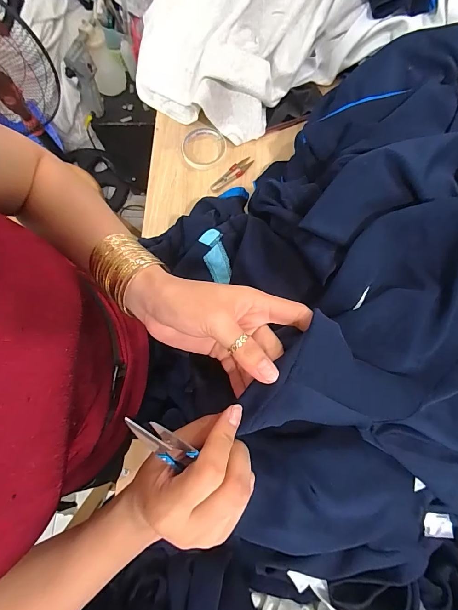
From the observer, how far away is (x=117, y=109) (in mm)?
1094

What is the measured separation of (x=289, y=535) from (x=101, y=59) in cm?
128.5

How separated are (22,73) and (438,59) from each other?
1523 millimetres

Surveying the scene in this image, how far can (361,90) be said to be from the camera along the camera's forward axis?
44.1 centimetres

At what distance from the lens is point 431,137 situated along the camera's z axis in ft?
1.223

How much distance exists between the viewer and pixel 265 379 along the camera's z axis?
0.217 meters

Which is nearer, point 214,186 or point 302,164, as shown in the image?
point 302,164

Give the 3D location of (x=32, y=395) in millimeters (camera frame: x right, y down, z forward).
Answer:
(-115, 53, 205)

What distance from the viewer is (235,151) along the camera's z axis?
63.5cm

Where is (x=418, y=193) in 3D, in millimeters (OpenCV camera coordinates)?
(231, -135, 365)

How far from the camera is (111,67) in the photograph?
1023mm

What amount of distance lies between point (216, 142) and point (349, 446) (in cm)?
57.5

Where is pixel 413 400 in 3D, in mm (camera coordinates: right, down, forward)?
(184, 92, 305)

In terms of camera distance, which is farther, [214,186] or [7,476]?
[214,186]

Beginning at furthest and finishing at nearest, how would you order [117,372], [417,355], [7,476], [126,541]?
[117,372] > [417,355] > [126,541] > [7,476]

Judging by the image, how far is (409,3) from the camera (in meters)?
0.508

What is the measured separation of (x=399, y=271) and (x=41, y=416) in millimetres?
355

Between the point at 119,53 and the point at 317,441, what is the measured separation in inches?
48.65

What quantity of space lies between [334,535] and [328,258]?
31.9 centimetres

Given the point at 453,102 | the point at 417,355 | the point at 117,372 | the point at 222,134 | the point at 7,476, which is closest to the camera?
the point at 7,476

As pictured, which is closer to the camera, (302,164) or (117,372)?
(117,372)

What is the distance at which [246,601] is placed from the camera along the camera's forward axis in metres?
0.437

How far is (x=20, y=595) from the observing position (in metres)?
0.266
